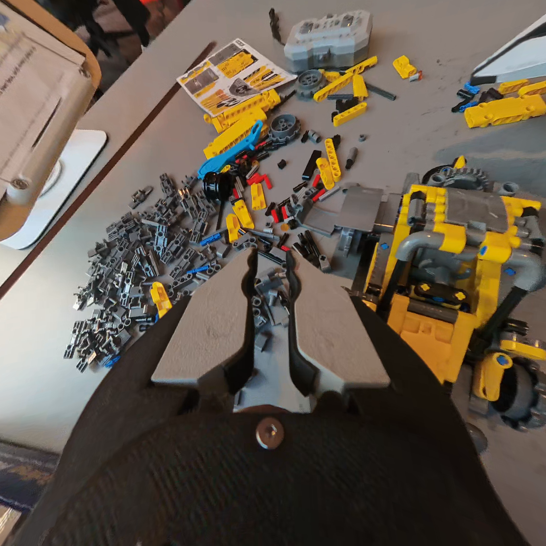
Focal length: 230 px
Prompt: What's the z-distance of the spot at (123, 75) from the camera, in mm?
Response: 447

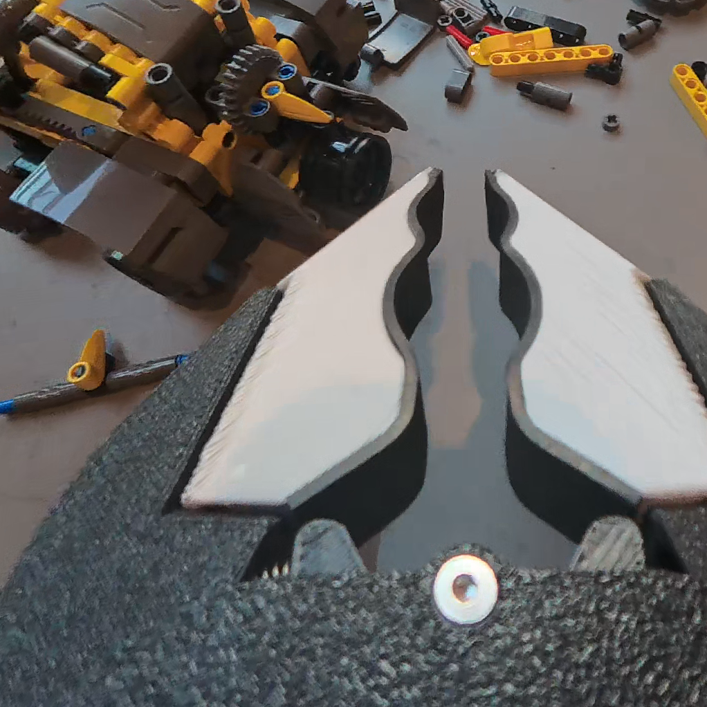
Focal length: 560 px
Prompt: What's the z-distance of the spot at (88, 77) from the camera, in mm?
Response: 167

